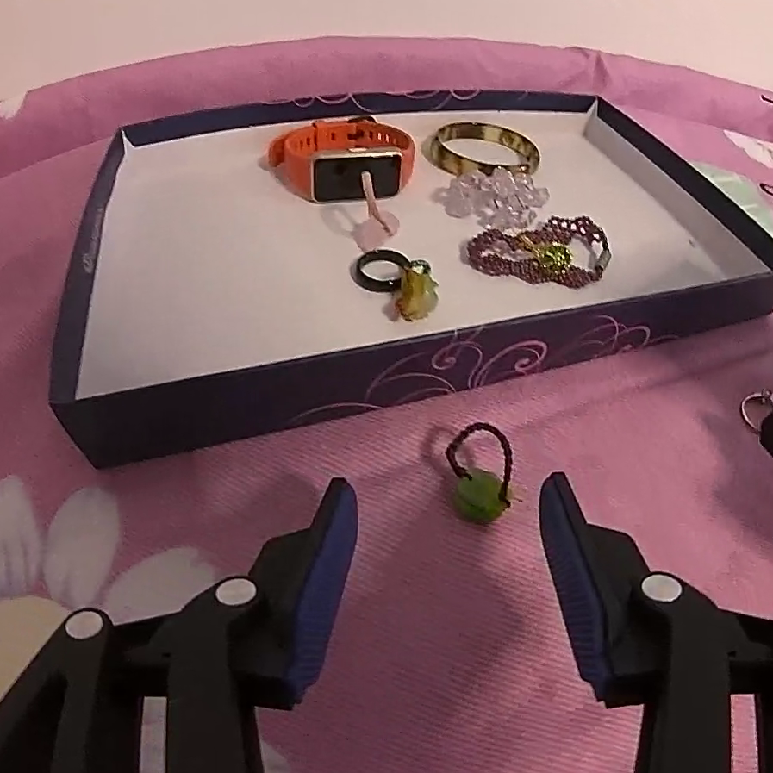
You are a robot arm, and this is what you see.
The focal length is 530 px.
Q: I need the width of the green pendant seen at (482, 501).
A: about 1.5 cm
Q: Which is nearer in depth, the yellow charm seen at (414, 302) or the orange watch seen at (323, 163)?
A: the yellow charm
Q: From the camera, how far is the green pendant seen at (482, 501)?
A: about 13.9 cm
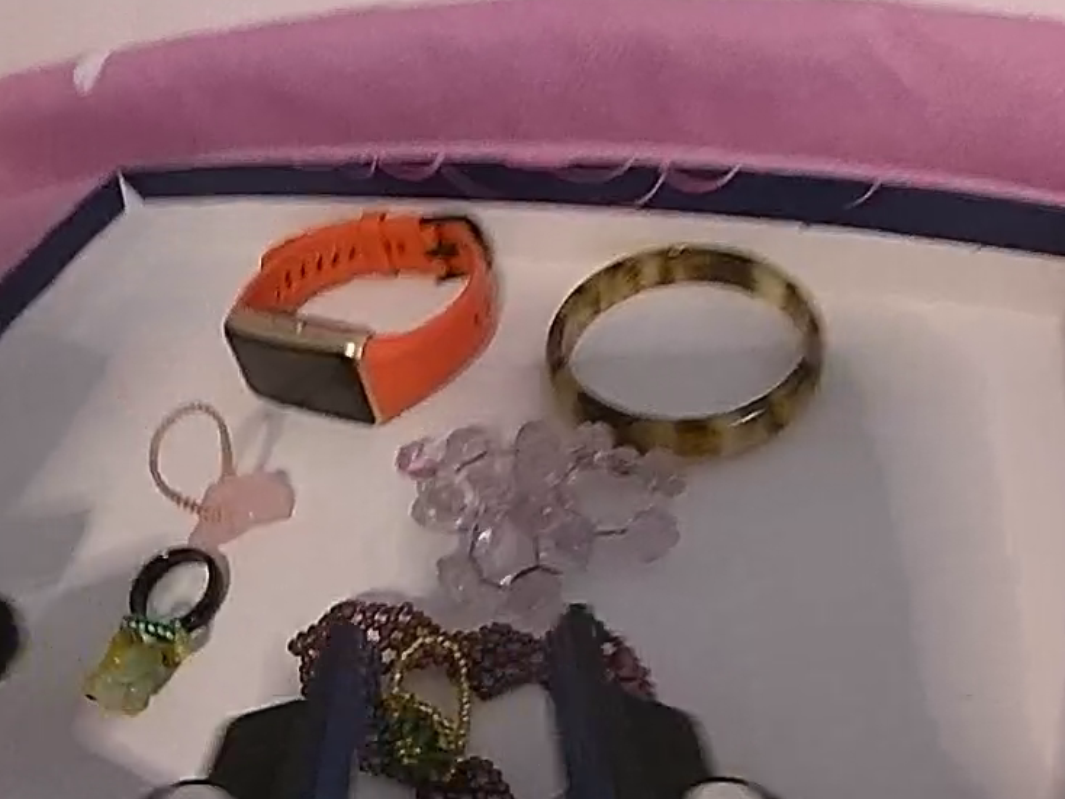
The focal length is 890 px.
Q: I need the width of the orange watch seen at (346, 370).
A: about 6.3 cm
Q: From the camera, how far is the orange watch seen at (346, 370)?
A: about 19.3 cm
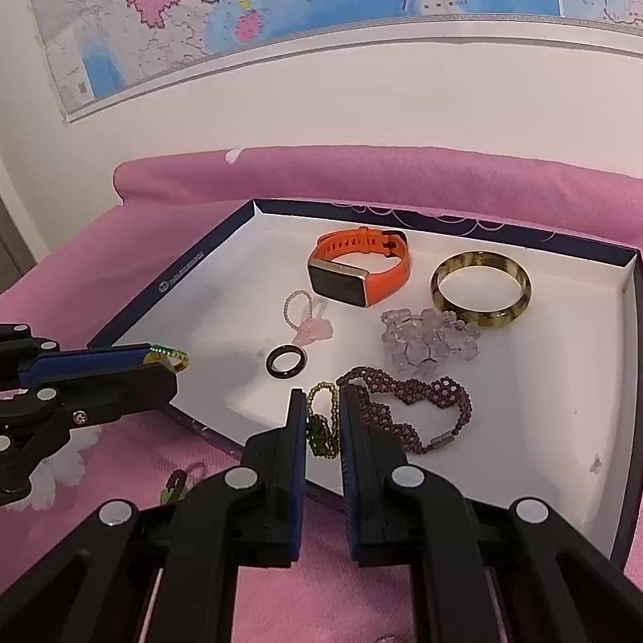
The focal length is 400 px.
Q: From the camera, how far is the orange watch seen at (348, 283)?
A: about 23.8 cm
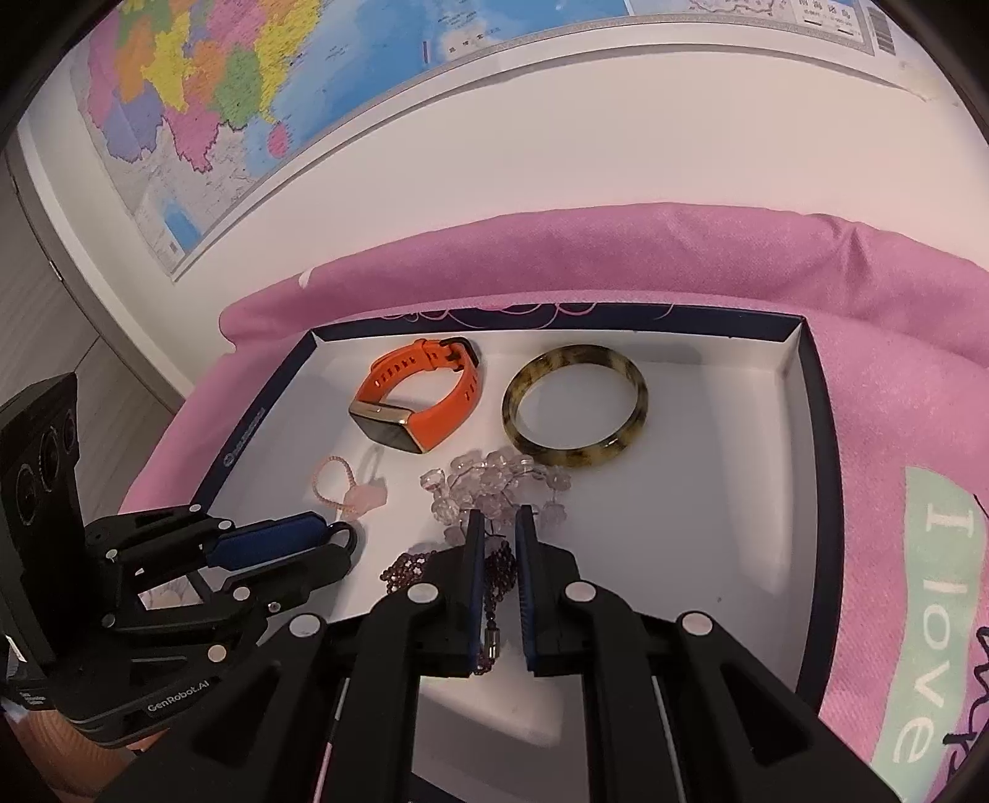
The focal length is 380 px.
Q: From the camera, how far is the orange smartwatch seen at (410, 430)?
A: about 15.9 cm
